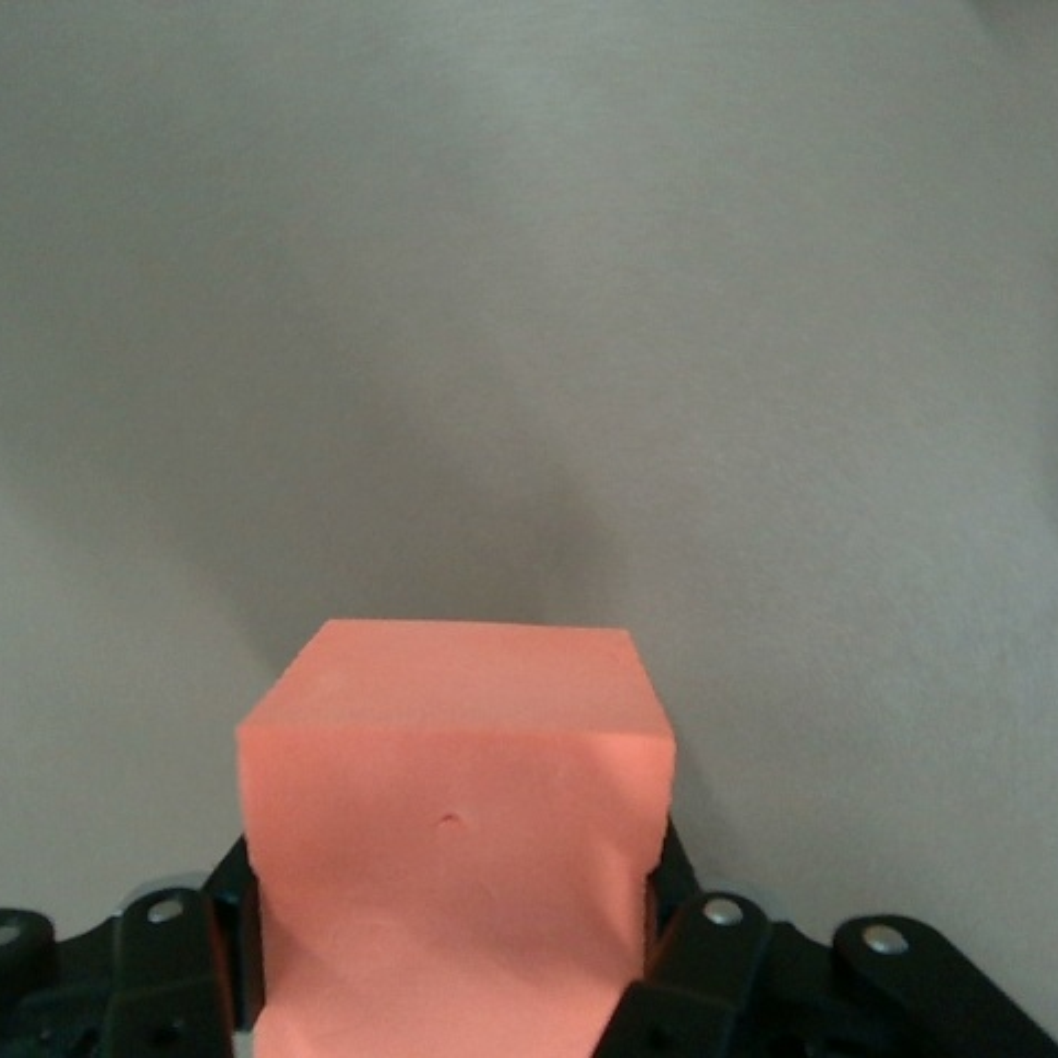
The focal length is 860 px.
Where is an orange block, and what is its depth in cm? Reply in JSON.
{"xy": [457, 783], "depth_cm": 12.0}
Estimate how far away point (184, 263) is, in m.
0.23
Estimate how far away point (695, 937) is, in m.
0.11
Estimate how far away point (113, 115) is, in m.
0.22
